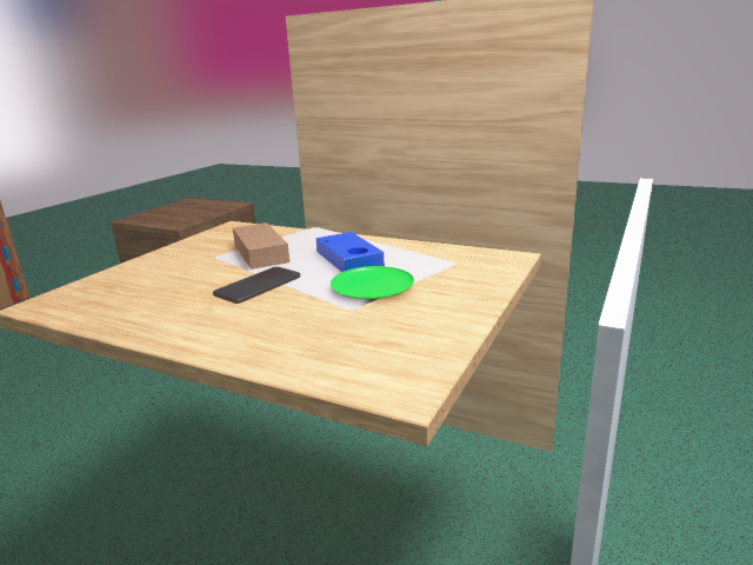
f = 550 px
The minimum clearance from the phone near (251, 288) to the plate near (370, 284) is 2.9 inches.
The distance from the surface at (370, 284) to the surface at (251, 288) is 8.2 inches.
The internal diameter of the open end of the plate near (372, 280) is 5.7 inches.
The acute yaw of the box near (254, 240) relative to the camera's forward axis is 22°.
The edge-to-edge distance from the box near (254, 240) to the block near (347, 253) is 2.7 inches.
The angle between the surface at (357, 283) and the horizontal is 0°.
